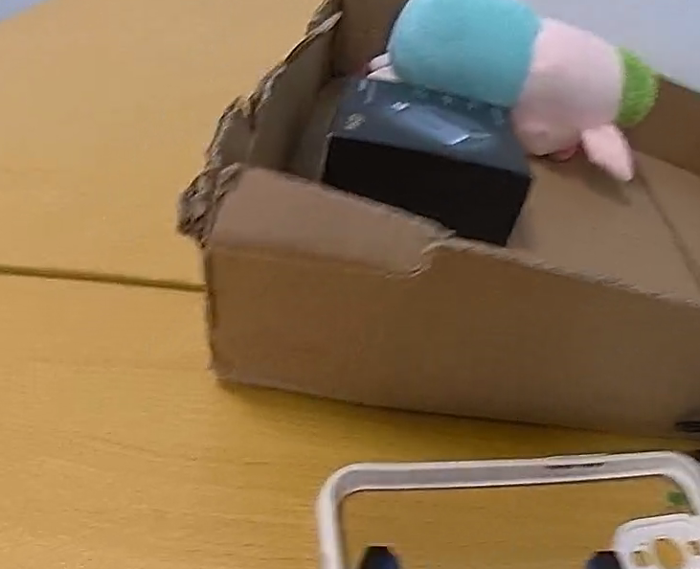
Of the pair the black box at (430, 167) and the plush toy at (516, 61), the one farther out is the plush toy.
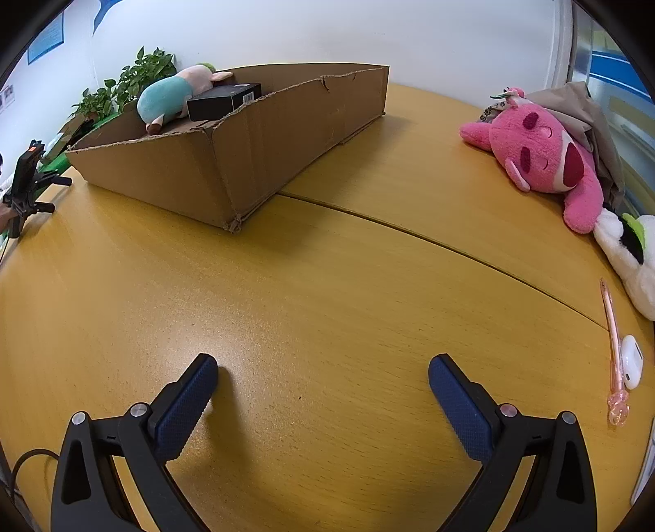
Of the pair the surface at (114, 347) and the surface at (513, 132), the one farther out is the surface at (513, 132).
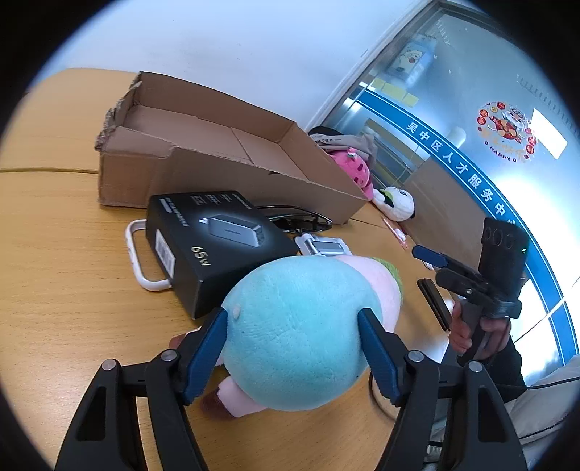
Of the pair the dark slim bar at (433, 303) and the plush toy at (301, 333), the one farther out is the dark slim bar.
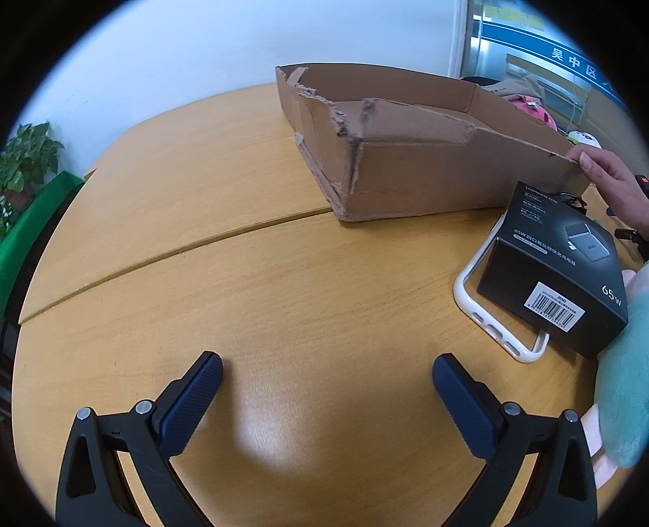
Of the pair the wooden table at (243, 284) and the surface at (431, 387), the one farther out is the wooden table at (243, 284).
